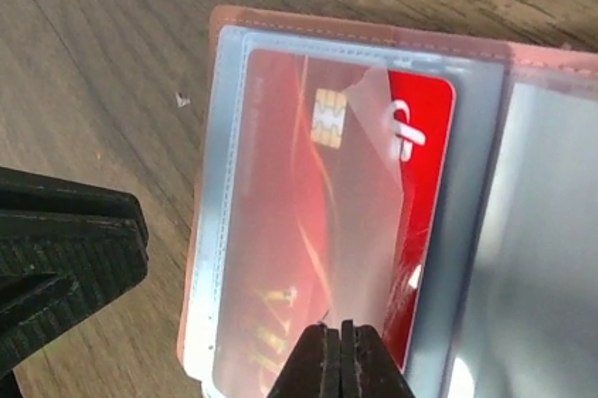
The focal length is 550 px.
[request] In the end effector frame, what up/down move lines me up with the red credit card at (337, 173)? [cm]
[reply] 2.3 up
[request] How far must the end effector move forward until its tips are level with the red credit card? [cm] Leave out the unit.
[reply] 2.4
